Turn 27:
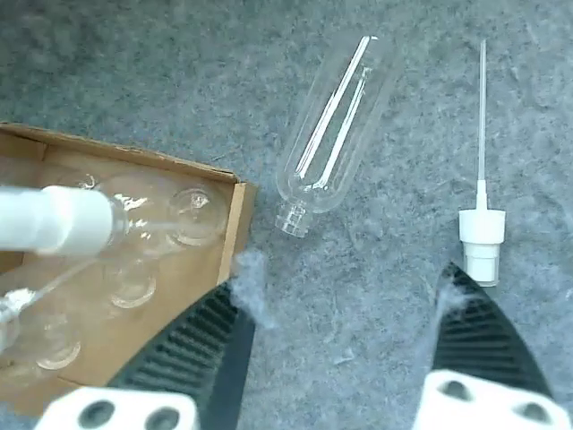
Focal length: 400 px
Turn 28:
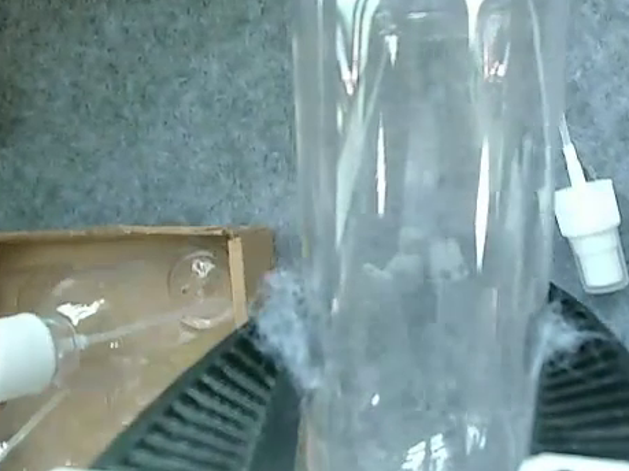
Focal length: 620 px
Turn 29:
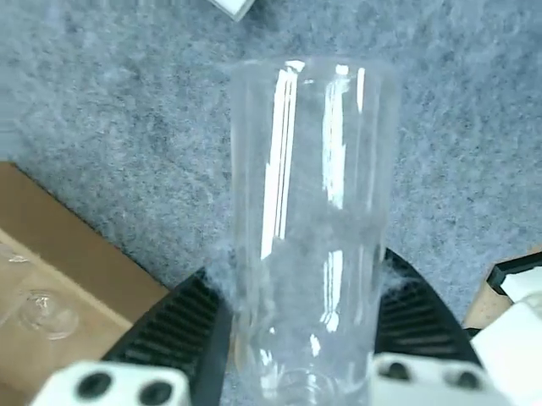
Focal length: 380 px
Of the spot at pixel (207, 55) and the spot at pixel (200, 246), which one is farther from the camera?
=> The spot at pixel (200, 246).
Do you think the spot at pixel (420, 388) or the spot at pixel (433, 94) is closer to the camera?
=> The spot at pixel (420, 388).
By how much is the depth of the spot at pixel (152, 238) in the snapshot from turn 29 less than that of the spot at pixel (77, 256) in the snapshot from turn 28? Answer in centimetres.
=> 9 cm.
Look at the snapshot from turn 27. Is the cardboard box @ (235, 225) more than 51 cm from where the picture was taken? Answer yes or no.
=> No.
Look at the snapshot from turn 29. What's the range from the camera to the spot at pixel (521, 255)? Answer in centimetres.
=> Around 22 cm.
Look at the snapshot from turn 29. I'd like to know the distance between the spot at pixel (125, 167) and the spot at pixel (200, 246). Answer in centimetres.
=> Around 6 cm.
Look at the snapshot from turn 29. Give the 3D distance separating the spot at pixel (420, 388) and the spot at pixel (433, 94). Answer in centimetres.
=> Around 15 cm.
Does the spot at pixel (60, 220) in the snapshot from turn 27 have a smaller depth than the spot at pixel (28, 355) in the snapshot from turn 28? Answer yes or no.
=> Yes.
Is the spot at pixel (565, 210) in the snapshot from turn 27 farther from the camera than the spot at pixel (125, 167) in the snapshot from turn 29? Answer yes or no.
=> Yes.
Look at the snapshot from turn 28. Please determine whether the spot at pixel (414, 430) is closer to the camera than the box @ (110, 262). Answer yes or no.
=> Yes.
